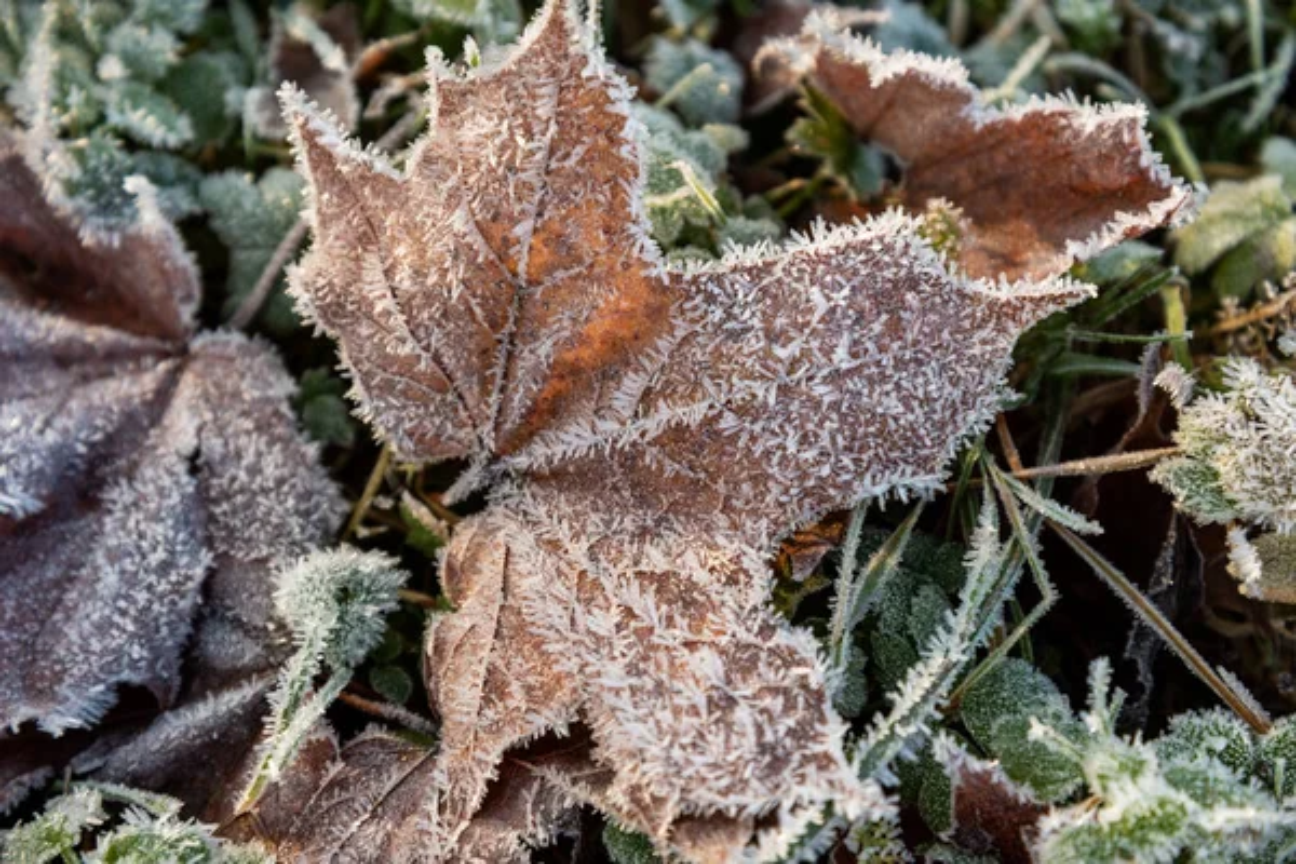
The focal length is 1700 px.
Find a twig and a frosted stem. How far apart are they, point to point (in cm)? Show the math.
Twig: pixel (1091, 465), depth ≈ 21.3 cm
Frosted stem: pixel (1165, 629), depth ≈ 20.9 cm
Difference across the image ≈ 2.2 cm
Depth difference = 21.3 - 20.9 = 0.4 cm
Straight-line distance = √(difference across the image² + depth difference²) = √(2.2² + 0.4²) = 2.2 cm
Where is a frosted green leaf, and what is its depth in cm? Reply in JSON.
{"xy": [322, 644], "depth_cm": 20.4}
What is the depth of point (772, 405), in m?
0.20
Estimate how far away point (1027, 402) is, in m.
0.23
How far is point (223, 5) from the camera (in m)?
0.26
